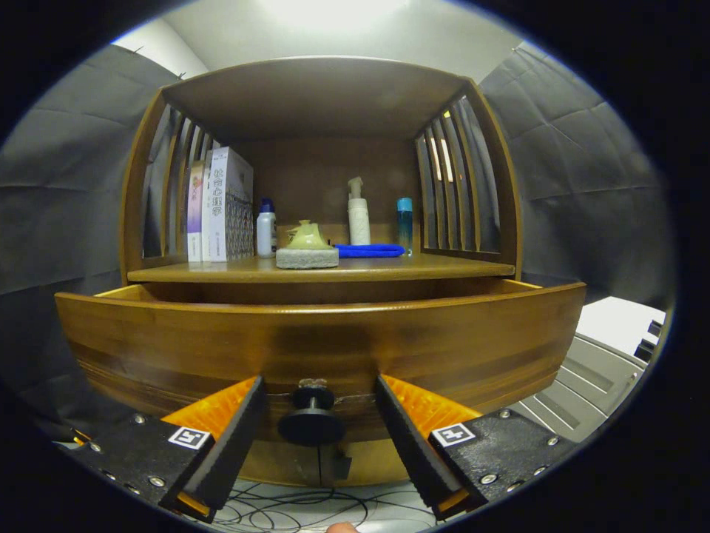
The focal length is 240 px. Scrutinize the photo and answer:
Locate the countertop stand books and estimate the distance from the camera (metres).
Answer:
(219, 207), 0.373 metres

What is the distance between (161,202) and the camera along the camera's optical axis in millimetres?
313

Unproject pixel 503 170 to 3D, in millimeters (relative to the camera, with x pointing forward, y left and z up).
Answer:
(272, -219, 156)

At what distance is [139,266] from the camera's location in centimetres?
25.2

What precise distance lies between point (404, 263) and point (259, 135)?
542 millimetres

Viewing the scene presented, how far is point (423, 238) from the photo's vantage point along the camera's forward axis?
627 millimetres

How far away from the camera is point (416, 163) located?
1.978ft

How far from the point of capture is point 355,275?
0.851 feet

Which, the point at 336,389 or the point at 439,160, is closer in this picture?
the point at 336,389

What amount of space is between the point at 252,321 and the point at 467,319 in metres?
0.14

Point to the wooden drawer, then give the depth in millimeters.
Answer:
(319, 344), 134 millimeters

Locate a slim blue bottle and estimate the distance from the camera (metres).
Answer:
[404,222], 0.544 metres

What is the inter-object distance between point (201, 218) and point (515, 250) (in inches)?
21.09

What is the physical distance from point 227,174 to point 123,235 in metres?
0.23

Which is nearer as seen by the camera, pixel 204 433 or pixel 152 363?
pixel 204 433

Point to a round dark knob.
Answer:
(311, 418)

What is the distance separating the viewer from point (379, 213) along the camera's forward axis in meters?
0.63

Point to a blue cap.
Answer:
(266, 206)

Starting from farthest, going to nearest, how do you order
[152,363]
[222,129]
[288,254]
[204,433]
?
[222,129] > [288,254] > [152,363] > [204,433]

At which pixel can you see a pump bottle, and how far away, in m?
(358,212), 0.537 m

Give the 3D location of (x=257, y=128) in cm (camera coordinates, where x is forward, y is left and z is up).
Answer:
(48.0, 22.6, 40.6)

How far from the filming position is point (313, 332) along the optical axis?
0.435 ft

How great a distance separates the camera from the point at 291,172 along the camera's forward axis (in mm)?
586
